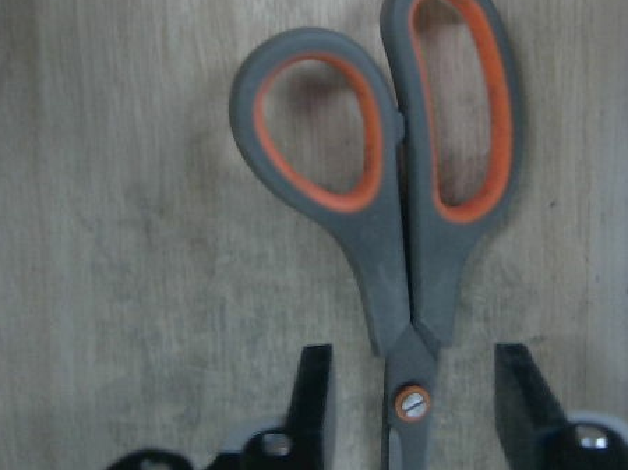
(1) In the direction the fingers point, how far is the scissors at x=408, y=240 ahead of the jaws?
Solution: 1.0in ahead.
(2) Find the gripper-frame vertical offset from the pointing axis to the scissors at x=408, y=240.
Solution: You'd move 1.2in up.
